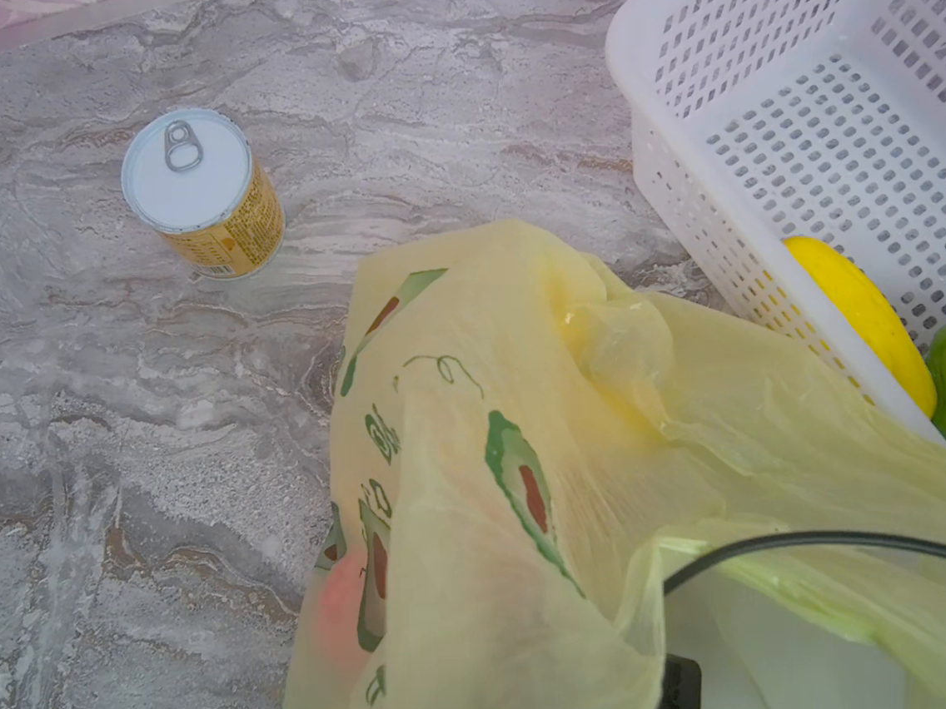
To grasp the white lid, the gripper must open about 74 millimetres.
